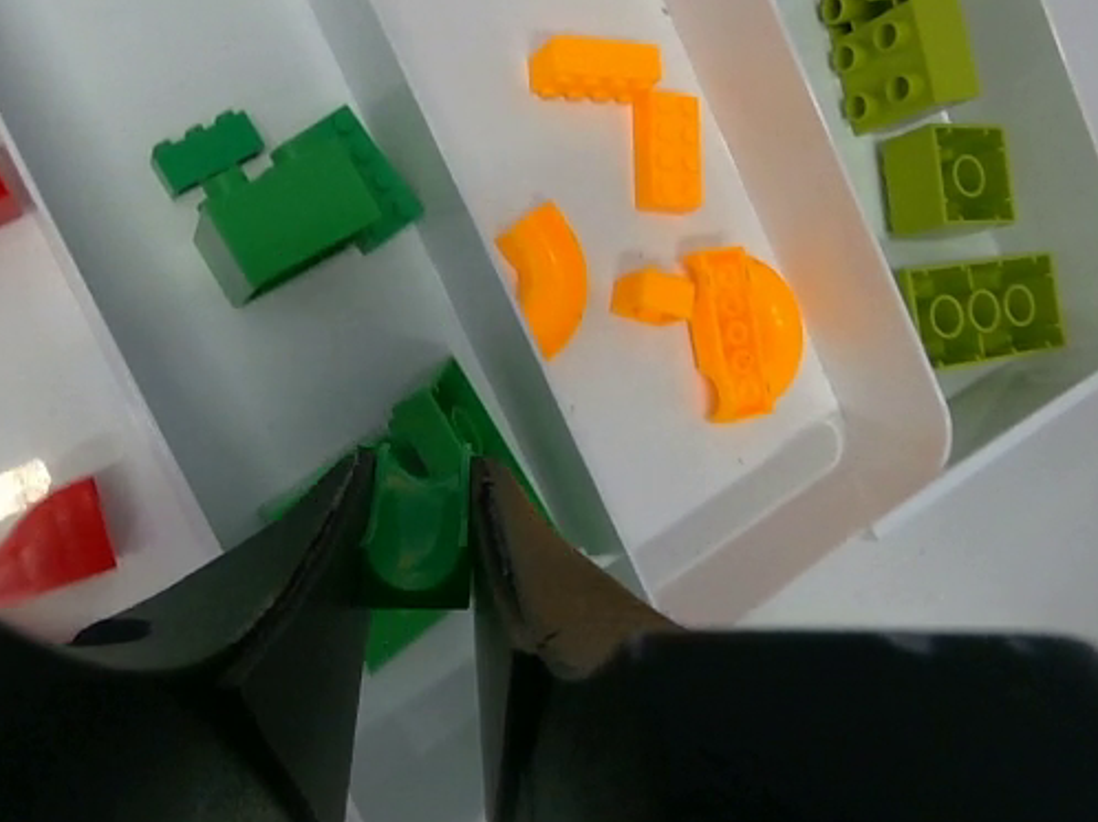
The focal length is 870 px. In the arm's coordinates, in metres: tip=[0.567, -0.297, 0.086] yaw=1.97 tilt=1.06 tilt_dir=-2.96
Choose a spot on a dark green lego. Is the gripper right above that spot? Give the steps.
Dark green lego: pixel (415, 521)
Going straight down, the gripper lands at: (421, 469)
Offset right in the image ≈ -0.006 m
Offset up in the image ≈ -0.008 m
Image right, in the arm's axes = (cos(yaw), sin(yaw)) = (cos(1.97), sin(1.97)) = (-0.389, 0.921)
Image up, in the arm's axes = (-sin(yaw), cos(yaw)) = (-0.921, -0.389)
Move = offset right · image right + offset up · image up = -0.006 · (-0.389, 0.921) + (-0.008) · (-0.921, -0.389) = (0.010, -0.002) m
Target = tip + move = (0.567, -0.297) + (0.010, -0.002) = (0.577, -0.299) m
Length of the move = √(0.010² + (-0.002)²) = 0.010 m
Lined up (within 0.02 m)? 0.010 < 0.02, so yes
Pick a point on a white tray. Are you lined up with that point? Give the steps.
White tray: pixel (905, 450)
Going straight down, the gripper lands at: (421, 469)
Offset right in the image ≈ 0.156 m
Offset up in the image ≈ 0.008 m
Image right, in the arm's axes = (cos(yaw), sin(yaw)) = (cos(1.97), sin(1.97)) = (-0.389, 0.921)
Image up, in the arm's axes = (-sin(yaw), cos(yaw)) = (-0.921, -0.389)
Move = offset right · image right + offset up · image up = 0.156 · (-0.389, 0.921) + 0.008 · (-0.921, -0.389) = (-0.068, 0.141) m
Target = tip + move = (0.567, -0.297) + (-0.068, 0.141) = (0.499, -0.156) m
Length of the move = √((-0.068)² + 0.141²) = 0.157 m
Lined up (within 0.02 m)? 0.157 ≥ 0.02, so no
